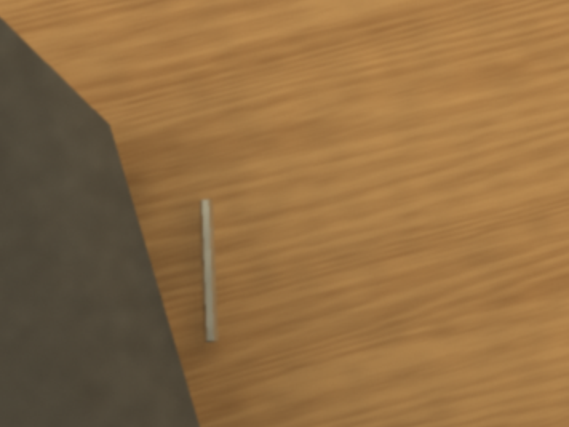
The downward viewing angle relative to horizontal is 82°.
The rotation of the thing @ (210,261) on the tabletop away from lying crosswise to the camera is 87°.
